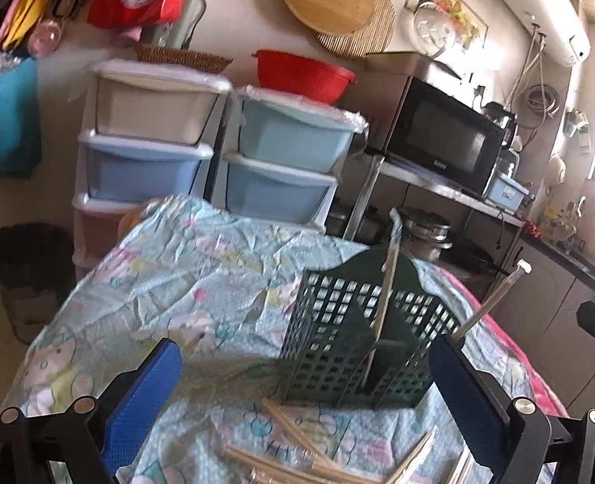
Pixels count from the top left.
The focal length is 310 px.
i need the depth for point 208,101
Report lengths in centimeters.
Looks like 65.2 centimeters.
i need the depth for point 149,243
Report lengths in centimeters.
Looks like 47.7 centimeters.
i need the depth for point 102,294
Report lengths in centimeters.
Looks like 32.9 centimeters.
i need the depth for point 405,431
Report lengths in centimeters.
Looks like 27.5 centimeters.
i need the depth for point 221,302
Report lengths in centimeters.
Looks like 40.1 centimeters.
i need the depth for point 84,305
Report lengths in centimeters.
Looks like 30.0 centimeters.
